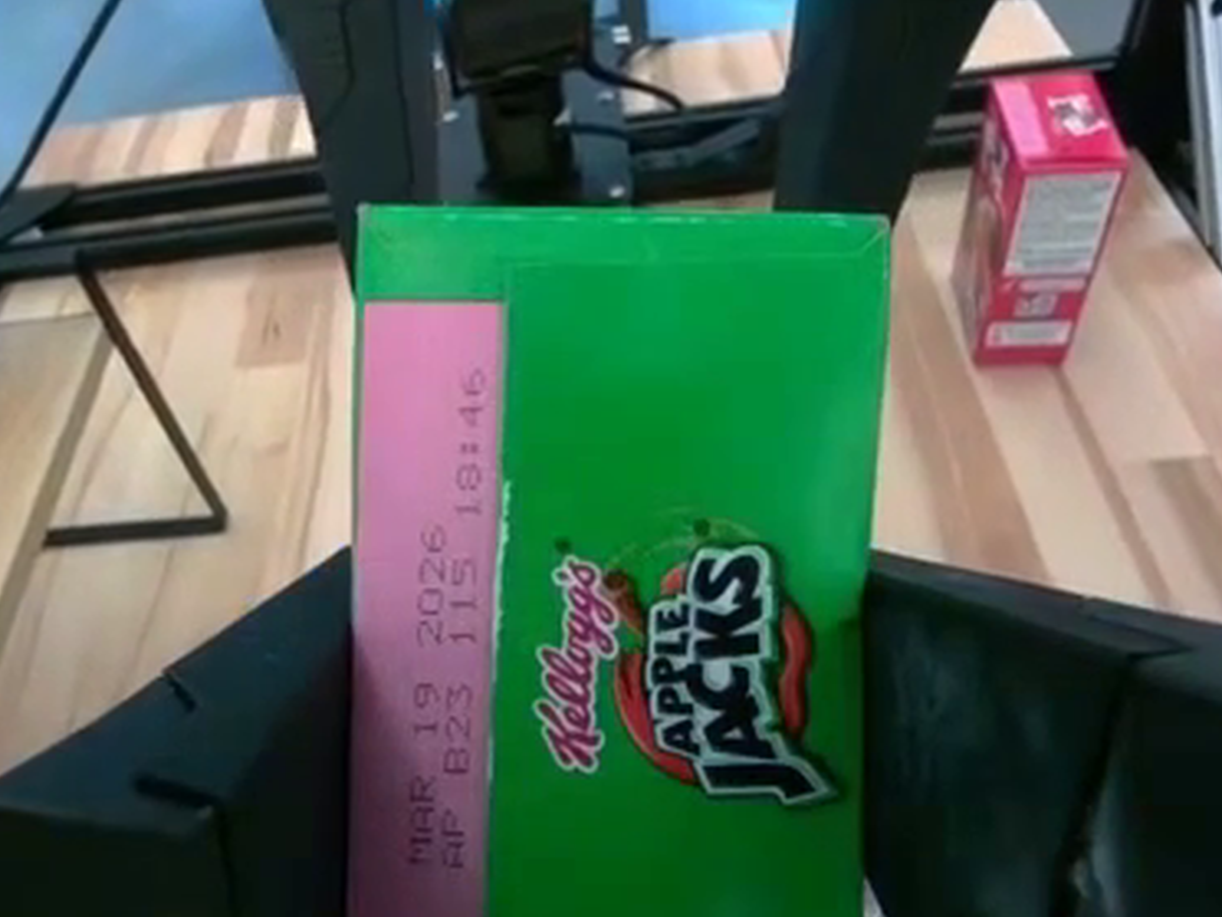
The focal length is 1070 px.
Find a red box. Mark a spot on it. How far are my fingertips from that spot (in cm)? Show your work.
Where the fingertips would meet: at (578, 594), depth ≈ 11.0 cm
Red box: at (1049, 165), depth ≈ 44.8 cm
Forward = object depth − fingertip depth = 44.8 − 11.0 = 33.8 cm
Right of the fingertips ≈ 23.2 cm
Down from the fingertips ≈ -12.2 cm
Total distance = √(forward² + right² + down²) = √(33.8² + 23.2² + (-12.2)²) = 42.8 cm
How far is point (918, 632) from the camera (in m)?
0.076
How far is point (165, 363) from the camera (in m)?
0.641
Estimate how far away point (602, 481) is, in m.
0.086
